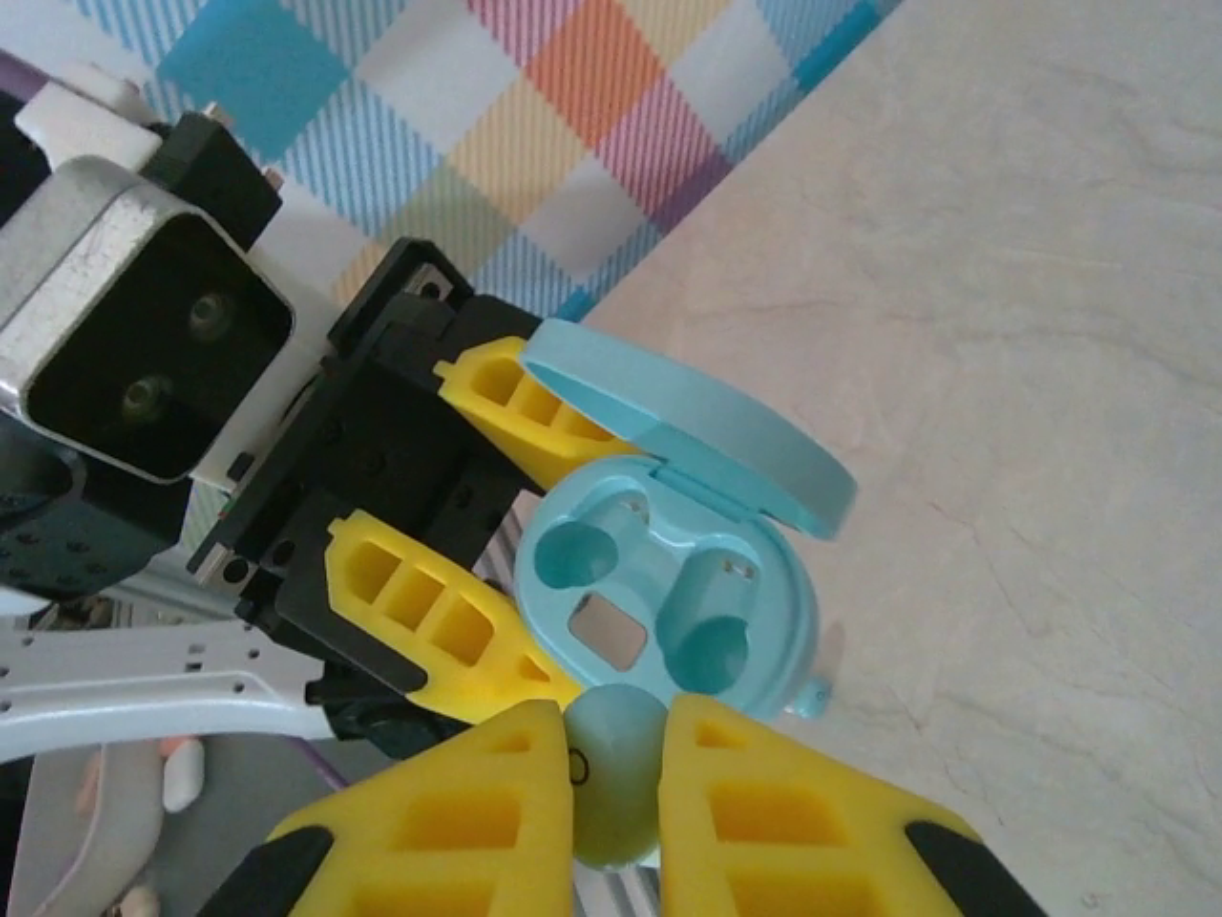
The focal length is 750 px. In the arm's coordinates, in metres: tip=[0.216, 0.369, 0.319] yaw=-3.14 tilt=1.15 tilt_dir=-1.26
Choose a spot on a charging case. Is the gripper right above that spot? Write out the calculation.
Charging case: pixel (661, 593)
Going straight down, the gripper lands at: (614, 744)
Error right in the picture ≈ -0.003 m
Error up in the picture ≈ 0.028 m
Picture right, in the arm's axes = (cos(yaw), sin(yaw)) = (cos(-3.14), sin(-3.14)) = (-1.000, -0.002)
Picture up, in the arm's axes = (-sin(yaw), cos(yaw)) = (0.002, -1.000)
Move = error right × picture right + error up × picture up = -0.003 × (-1.000, -0.002) + 0.028 × (0.002, -1.000) = (0.003, -0.028) m
New position = tip + move = (0.216, 0.369) + (0.003, -0.028) = (0.219, 0.341) m
Length of the move = √(0.003² + (-0.028)²) = 0.028 m
Lined up (within 0.02 m)? 0.028 ≥ 0.02, so no
